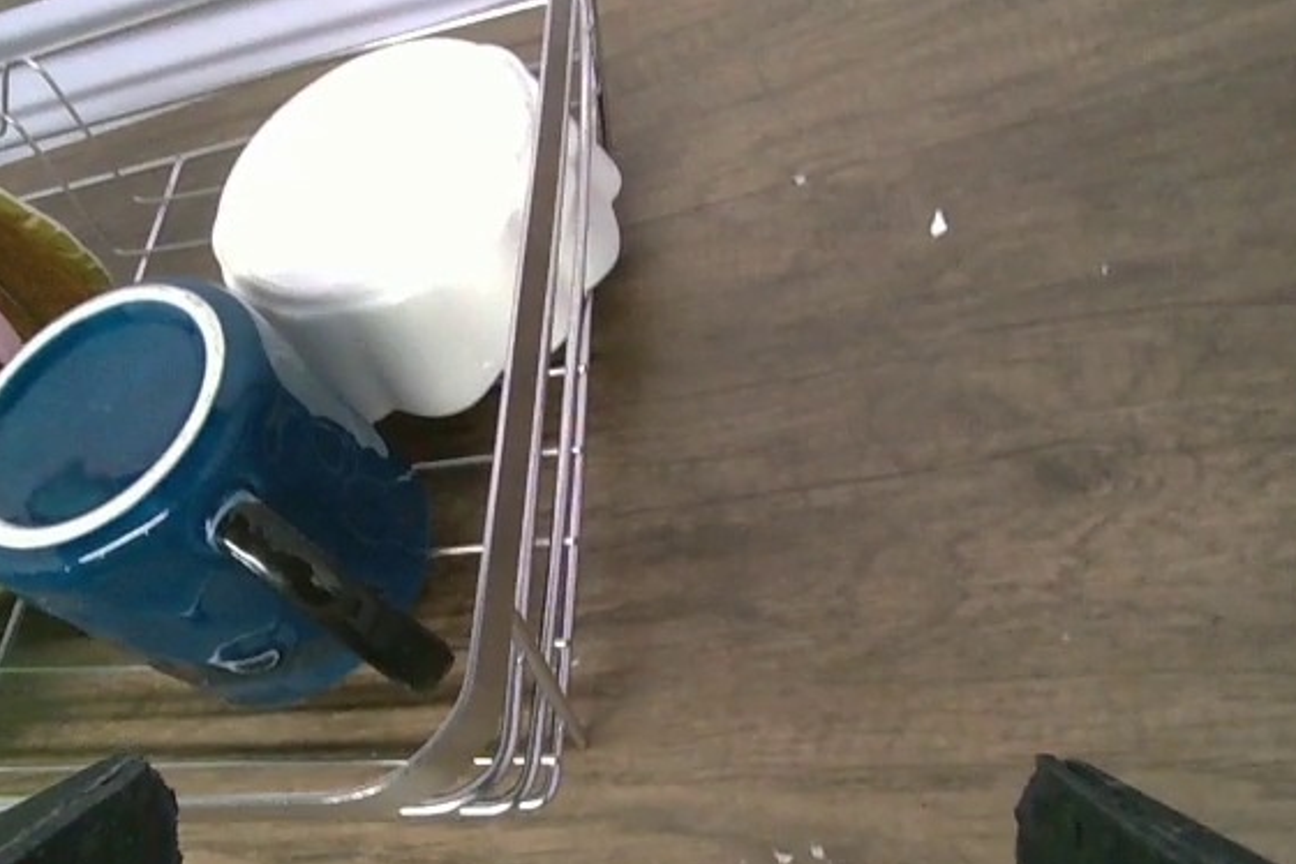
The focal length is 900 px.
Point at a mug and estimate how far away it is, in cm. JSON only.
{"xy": [158, 479], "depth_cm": 18.4}
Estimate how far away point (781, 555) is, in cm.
25.7
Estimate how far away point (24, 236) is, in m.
0.279
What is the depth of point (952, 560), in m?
0.242
